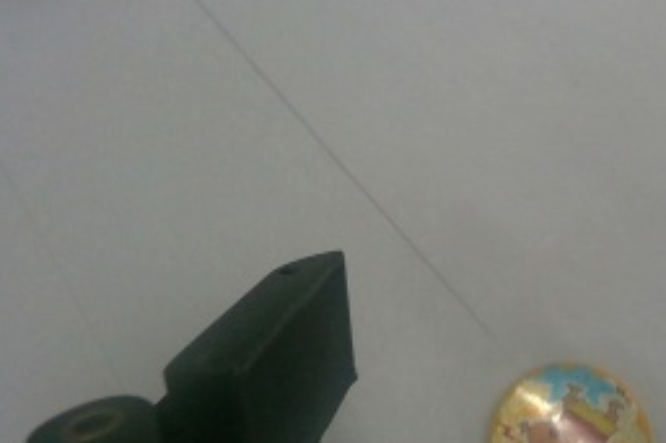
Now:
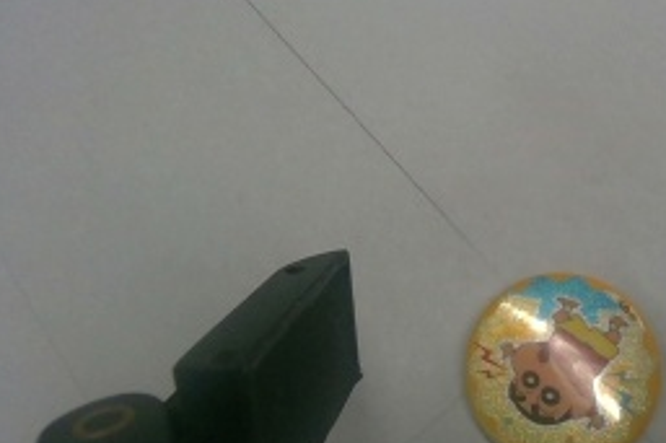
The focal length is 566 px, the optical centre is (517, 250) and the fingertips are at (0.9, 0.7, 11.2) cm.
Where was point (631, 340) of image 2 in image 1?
[626, 420]
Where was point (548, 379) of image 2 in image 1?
out of view
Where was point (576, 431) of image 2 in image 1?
out of view
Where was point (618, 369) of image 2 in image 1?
out of view
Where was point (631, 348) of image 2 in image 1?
[626, 427]
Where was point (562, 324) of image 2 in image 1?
[570, 405]
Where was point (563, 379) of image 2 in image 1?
out of view
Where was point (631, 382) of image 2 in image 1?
out of view
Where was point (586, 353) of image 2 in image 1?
[590, 430]
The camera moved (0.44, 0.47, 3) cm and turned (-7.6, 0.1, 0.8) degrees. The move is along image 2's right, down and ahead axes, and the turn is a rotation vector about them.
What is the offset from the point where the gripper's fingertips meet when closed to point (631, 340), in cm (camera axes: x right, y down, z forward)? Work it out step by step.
Match in image 1: (626, 420)
Lens distortion: small
Corrected for the turn = (626, 420) rotated by (7.6, -0.1, -0.8) degrees = (624, 339)
Disparity in x = 624 - 631 = -7 px, too small to triangulate
Depth by eye: about 12.8 cm
Right of the camera = (x - centre x) * depth / focal length = (631 - 517) * 12.8 / 566 = 2.6 cm
Down from the camera = (y - centre y) * depth / focal length = (340 - 250) * 12.8 / 566 = 2.0 cm
From the fingertips = (right, down, depth) - fingertips = (2.6, 2.0, 12.8) - (0.9, 0.7, 11.2) = (1.7, 1.3, 1.6) cm
Between the fingers? maybe
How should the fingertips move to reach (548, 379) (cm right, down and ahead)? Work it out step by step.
Match in image 1: out of view, so can't triangulate
Depth by eye: about 12.4 cm
Right of the camera = (x - centre x) * depth / focal length = (548 - 517) * 12.4 / 566 = 0.7 cm
Down from the camera = (y - centre y) * depth / focal length = (379 - 250) * 12.4 / 566 = 2.8 cm
From the fingertips = (right, down, depth) - fingertips = (0.7, 2.8, 12.4) - (0.9, 0.7, 11.2) = (-0.2, 2.1, 1.2) cm
Between the fingers? no
